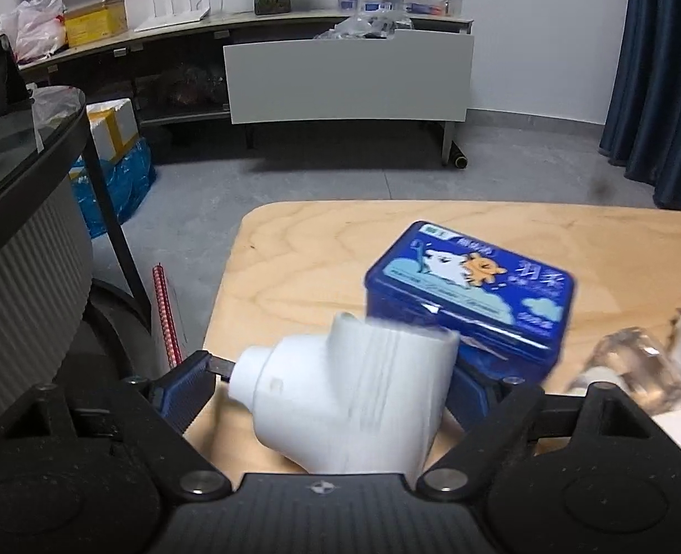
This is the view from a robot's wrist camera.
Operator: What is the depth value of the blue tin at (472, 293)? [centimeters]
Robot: Approx. 16.6 cm
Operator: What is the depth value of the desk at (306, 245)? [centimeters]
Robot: Approx. 24.5 cm
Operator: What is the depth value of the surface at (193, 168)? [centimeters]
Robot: Approx. 116.2 cm
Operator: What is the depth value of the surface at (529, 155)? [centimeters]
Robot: Approx. 126.6 cm
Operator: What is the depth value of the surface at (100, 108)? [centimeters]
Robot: Approx. 88.8 cm
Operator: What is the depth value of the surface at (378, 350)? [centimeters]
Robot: Approx. 11.3 cm
